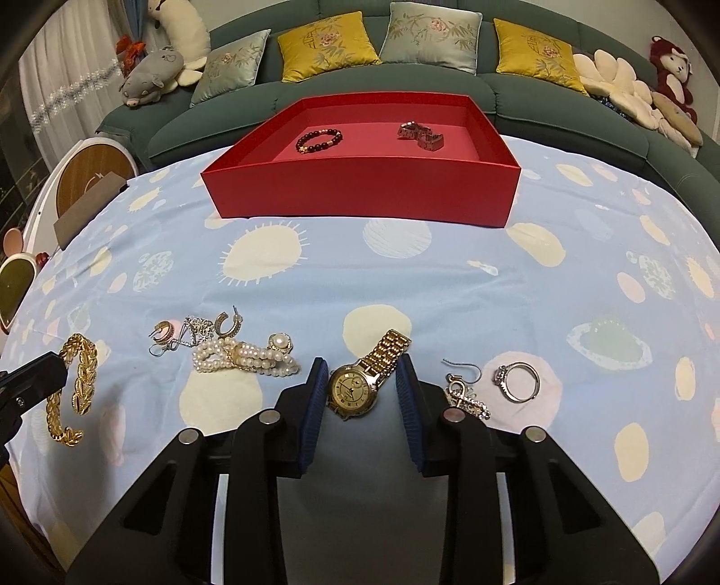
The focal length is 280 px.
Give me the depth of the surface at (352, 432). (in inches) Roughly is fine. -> about 4 inches
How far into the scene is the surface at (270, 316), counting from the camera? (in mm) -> about 152 millimeters
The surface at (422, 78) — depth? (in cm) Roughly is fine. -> about 67 centimeters
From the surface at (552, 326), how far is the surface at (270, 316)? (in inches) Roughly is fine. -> about 6 inches
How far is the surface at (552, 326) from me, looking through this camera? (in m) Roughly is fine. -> about 0.13 meters
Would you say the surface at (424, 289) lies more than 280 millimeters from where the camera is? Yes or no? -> no
